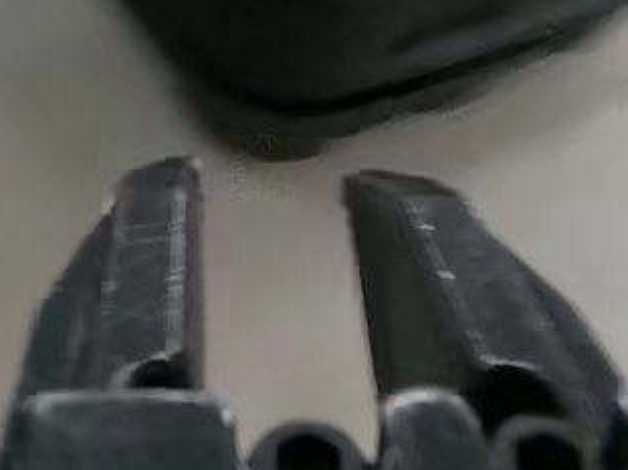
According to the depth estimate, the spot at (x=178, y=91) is 7.2 inches from the camera.
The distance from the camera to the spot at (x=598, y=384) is 2.9 inches.
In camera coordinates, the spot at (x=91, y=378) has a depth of 2.6 inches.
